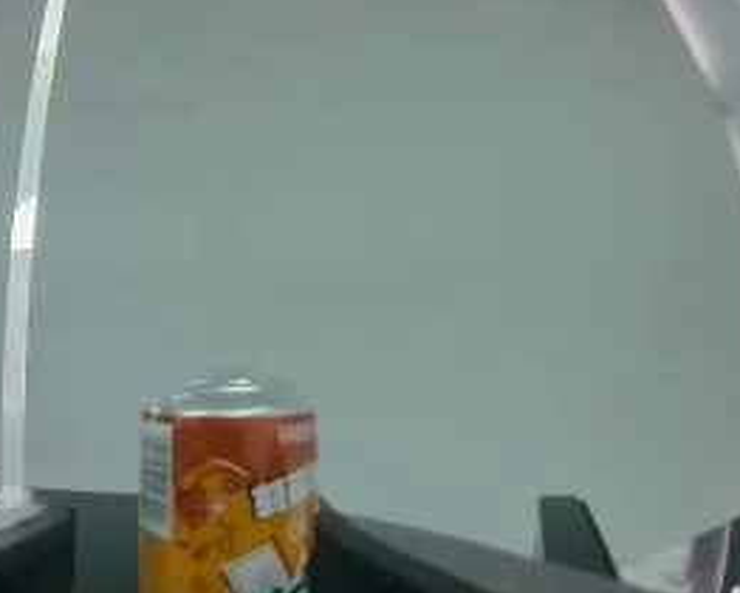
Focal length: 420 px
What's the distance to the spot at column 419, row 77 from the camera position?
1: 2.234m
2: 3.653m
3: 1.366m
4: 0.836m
4: 0.836m
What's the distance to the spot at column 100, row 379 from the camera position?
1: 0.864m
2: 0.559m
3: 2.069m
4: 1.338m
2: 0.559m
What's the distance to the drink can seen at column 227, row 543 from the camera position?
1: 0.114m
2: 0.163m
1: 0.114m
